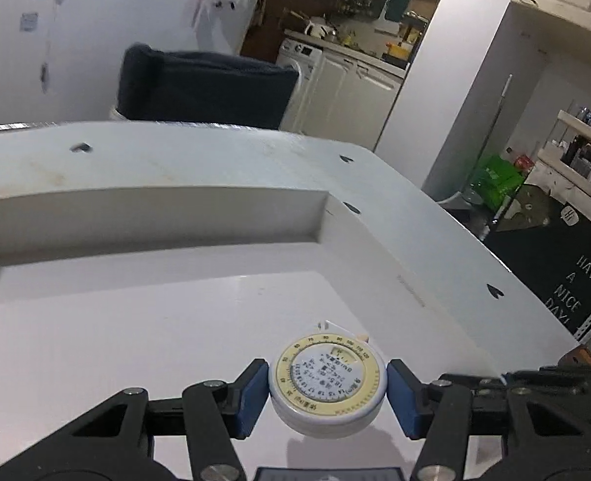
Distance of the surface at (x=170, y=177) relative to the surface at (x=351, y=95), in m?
It's about 2.006 m.
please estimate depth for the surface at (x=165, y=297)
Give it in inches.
9.5 in.
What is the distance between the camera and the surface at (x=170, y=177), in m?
The surface at (x=170, y=177) sits about 0.386 m away.
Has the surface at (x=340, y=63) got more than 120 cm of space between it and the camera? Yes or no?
yes
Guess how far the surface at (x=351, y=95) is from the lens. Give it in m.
Roughly 2.149 m.
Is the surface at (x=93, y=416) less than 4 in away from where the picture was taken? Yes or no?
yes
